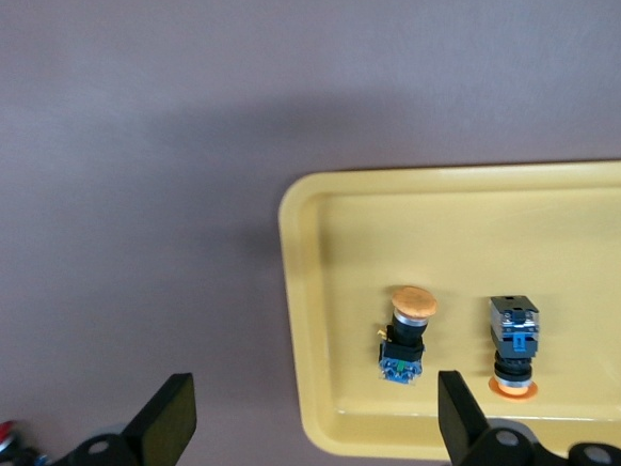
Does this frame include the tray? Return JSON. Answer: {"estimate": true}
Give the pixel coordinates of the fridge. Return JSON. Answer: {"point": null}
